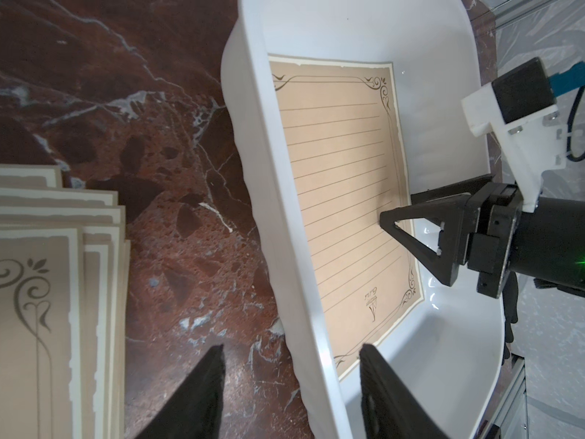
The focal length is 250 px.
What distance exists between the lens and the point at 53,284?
0.364 feet

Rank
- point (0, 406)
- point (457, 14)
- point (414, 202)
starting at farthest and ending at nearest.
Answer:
1. point (414, 202)
2. point (457, 14)
3. point (0, 406)

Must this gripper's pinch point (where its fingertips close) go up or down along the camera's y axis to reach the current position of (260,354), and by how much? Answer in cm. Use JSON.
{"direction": "down", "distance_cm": 4.0}

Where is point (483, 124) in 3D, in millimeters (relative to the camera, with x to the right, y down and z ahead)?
(141, -65, 181)

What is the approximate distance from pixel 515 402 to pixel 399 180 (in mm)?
622

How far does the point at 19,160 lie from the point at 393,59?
0.290 meters

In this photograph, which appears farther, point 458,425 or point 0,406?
point 458,425

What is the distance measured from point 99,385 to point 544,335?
0.810m

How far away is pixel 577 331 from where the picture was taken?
512mm

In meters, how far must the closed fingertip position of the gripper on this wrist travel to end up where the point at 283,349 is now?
0.101

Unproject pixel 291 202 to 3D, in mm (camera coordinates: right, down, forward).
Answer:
(0, -7, 101)

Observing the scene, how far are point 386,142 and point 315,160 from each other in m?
0.102

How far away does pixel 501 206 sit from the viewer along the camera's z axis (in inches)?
6.65

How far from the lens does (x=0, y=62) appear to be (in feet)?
0.341

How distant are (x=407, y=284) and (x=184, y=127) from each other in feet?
0.865

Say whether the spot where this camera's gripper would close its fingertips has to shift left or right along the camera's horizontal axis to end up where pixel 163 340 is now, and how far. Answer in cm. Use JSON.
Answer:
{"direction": "left", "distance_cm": 7.3}

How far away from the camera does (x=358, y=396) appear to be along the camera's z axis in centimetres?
23.0

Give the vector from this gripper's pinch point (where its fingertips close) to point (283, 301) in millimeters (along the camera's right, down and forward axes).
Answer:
(-6, 0, 66)

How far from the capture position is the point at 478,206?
0.574 feet

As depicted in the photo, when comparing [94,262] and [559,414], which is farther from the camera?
[559,414]

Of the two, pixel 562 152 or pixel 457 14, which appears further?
pixel 457 14

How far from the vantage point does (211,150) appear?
6.13 inches

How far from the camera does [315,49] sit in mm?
192

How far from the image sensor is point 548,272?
6.75 inches

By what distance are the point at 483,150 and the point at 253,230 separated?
223 millimetres

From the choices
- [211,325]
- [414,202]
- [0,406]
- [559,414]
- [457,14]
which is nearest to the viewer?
[0,406]

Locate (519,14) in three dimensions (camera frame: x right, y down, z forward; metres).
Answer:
(0.468, -0.397, 0.505)
